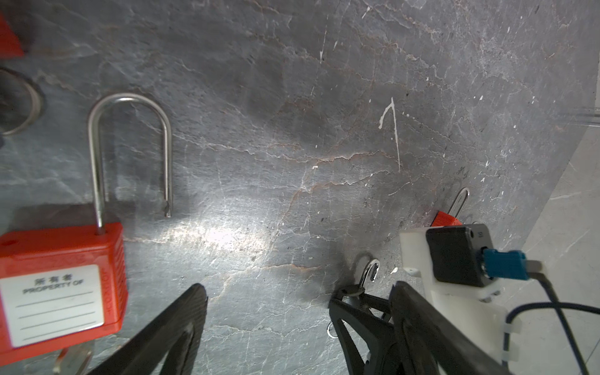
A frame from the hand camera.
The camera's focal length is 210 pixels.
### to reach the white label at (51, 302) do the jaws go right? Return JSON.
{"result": false}

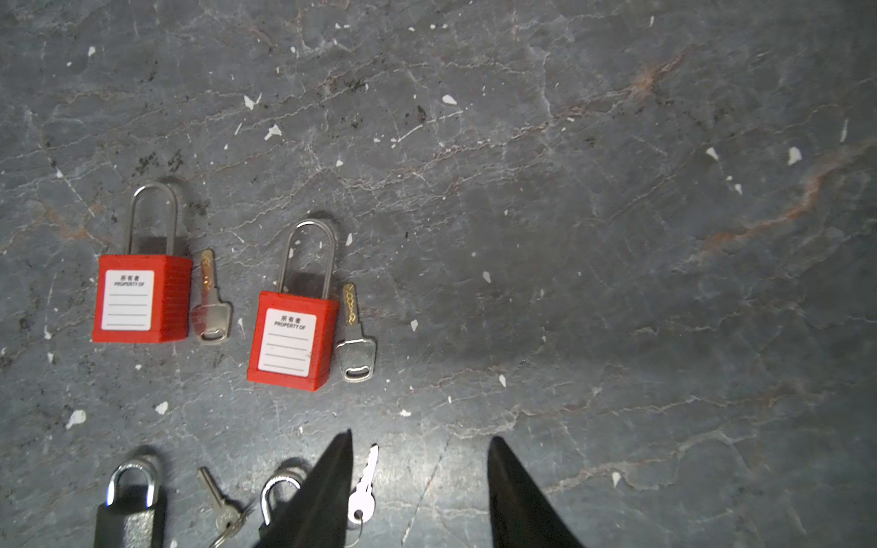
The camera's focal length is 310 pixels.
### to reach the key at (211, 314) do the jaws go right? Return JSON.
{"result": false}

